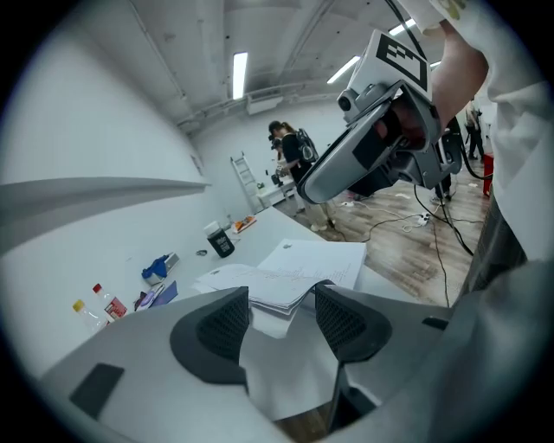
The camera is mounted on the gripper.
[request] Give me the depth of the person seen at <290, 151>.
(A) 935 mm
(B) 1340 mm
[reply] B
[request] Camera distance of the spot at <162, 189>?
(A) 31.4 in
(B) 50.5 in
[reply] B
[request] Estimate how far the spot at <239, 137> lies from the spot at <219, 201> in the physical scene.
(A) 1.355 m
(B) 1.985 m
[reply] B
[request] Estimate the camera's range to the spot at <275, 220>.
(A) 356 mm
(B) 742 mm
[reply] B
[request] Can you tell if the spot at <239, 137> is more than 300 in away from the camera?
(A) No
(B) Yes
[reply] A
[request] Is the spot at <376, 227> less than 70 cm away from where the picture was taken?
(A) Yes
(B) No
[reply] B
